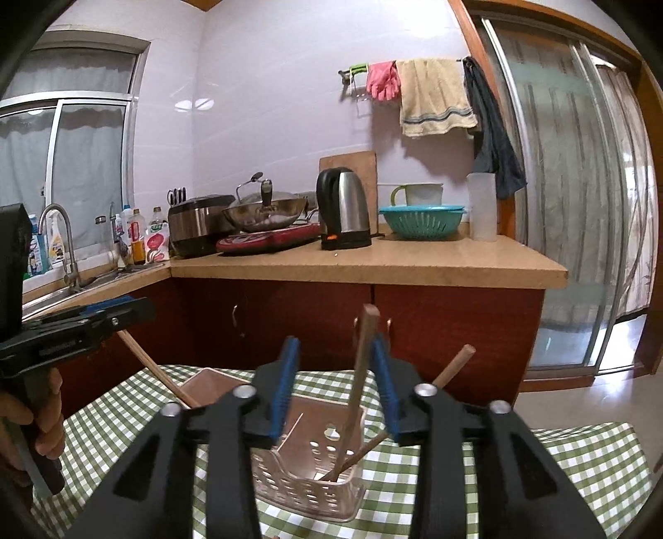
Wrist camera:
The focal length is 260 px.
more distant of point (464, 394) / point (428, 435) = point (464, 394)
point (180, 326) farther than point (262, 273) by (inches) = 9
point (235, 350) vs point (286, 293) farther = point (235, 350)
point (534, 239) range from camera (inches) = 34
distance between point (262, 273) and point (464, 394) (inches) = 22
